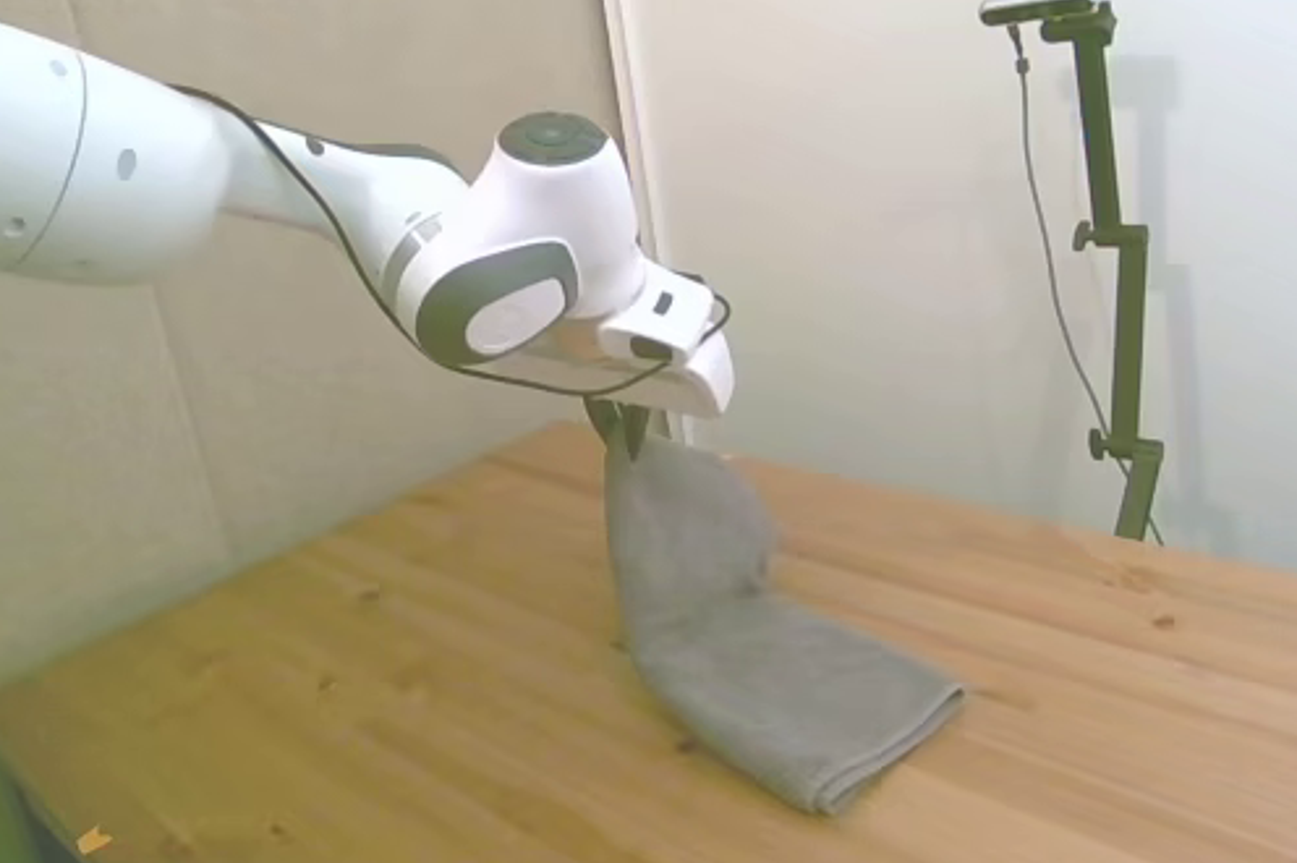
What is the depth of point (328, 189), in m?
0.667
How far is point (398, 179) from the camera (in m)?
0.691
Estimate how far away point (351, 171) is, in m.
0.677
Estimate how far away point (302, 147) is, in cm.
64.3
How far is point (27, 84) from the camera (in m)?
0.434
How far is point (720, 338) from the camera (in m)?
0.783
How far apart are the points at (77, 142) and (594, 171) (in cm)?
29.2
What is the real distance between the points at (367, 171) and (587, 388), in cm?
24.7
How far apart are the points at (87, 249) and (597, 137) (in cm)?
30.1
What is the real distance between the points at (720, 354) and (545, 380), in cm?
15.5
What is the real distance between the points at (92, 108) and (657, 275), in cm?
39.5
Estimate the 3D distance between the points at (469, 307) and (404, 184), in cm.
11.5
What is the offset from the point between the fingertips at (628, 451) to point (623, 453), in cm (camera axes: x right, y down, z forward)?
-0.4, 0.1, -1.2
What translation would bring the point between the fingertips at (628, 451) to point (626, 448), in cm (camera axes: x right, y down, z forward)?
-0.1, -0.5, -2.1
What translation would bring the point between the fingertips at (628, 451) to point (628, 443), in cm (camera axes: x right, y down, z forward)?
0.2, -1.1, -2.8
